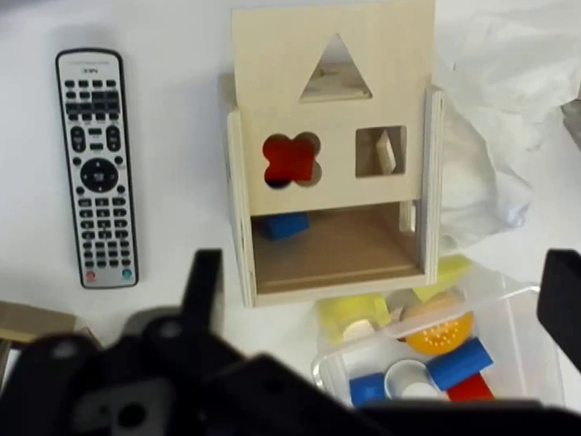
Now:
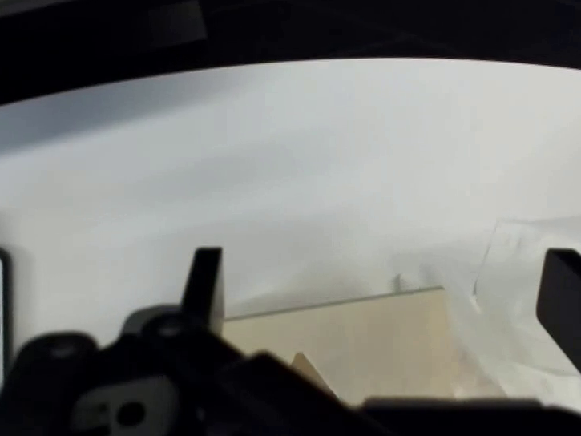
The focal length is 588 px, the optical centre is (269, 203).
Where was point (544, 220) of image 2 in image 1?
[509, 11]
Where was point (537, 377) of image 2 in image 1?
[495, 121]
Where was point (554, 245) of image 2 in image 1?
[515, 33]
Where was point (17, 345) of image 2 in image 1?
[129, 124]
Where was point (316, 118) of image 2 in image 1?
out of view
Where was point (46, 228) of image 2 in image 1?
[143, 36]
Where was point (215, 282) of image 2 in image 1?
on the gripper
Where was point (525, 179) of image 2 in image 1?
out of view
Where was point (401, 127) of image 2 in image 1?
out of view
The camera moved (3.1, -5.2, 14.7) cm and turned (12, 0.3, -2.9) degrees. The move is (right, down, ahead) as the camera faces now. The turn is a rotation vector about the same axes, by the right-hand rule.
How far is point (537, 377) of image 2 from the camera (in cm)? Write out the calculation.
Same point in image 1: (495, 121)
Lens distortion: small
With the camera's turn undone = (495, 121) rotated by (-12, -0.3, 2.9) degrees = (491, 256)
Shift in y = 256 - 377 = -121 px
Pixels from centre = 256 - 203 = 53 px
Depth = (focal length * move down - pixels from centre * move ahead) / shift = (588 * (-5.2) - 53 * 14.7) / (-121) = (-3057.6 - 779.1) / (-121) = -3836.7 / (-121) = 31.7 cm
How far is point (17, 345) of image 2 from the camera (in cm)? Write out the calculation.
Same point in image 1: (129, 124)
Lens distortion: small
With the camera's turn undone = (129, 124) rotated by (-12, -0.3, 2.9) degrees = (128, 241)
Shift in x = 128 - 17 = 111 px
Pixels from centre = 128 - 269 = -141 px
Depth = (focal length * move right - pixels from centre * move ahead) / shift = (588 * 3.1 - (-141) * 14.7) / 111 = (1822.8 - (-2072.7)) / 111 = 3895.5 / 111 = 35.1 cm
